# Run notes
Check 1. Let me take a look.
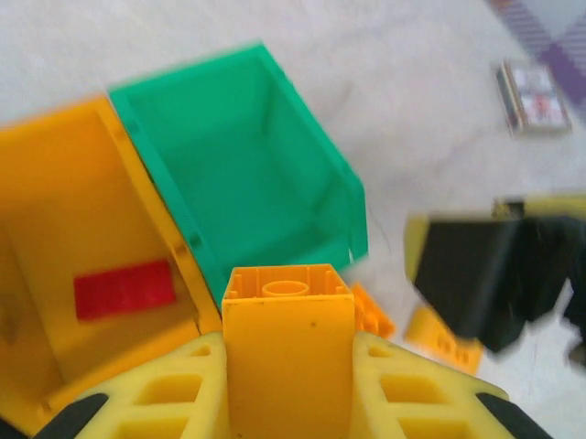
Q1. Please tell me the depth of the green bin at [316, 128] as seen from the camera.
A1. 25.7 centimetres.

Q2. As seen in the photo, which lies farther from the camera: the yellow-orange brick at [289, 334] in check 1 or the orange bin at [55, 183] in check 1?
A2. The orange bin.

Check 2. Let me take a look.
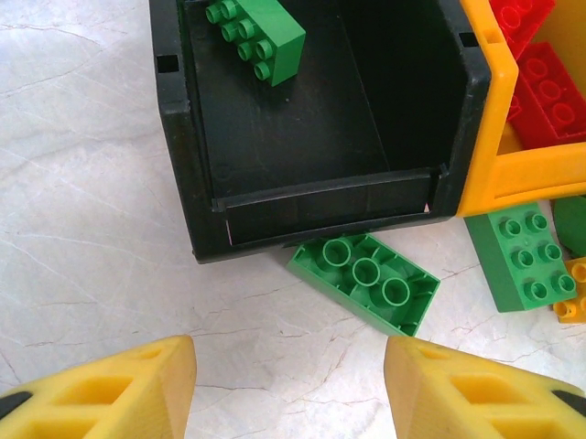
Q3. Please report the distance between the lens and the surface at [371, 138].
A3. 20.7 centimetres.

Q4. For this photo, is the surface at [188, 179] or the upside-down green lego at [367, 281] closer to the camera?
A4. The surface at [188, 179].

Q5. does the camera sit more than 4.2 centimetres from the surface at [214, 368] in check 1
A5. Yes.

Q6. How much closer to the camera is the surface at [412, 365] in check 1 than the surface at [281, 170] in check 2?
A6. 12.2 centimetres.

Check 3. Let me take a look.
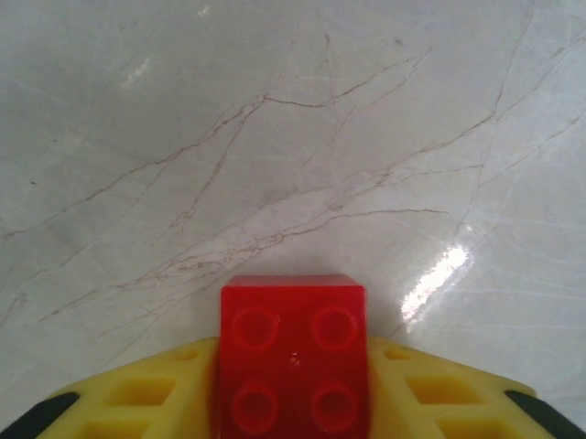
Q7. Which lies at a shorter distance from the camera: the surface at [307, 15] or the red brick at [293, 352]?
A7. The red brick at [293, 352].

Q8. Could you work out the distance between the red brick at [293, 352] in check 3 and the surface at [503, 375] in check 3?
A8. 6.2 centimetres.

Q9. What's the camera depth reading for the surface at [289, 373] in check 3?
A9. 7.6 centimetres.

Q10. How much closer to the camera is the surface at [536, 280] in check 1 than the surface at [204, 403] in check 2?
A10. 2.3 centimetres.

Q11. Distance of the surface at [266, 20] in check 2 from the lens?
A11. 18.4 centimetres.

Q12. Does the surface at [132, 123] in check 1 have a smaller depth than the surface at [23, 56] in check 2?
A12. No.

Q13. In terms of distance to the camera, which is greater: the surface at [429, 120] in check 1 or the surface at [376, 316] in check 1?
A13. The surface at [429, 120] in check 1.

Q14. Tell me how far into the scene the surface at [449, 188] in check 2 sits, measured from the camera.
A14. 15.6 centimetres.

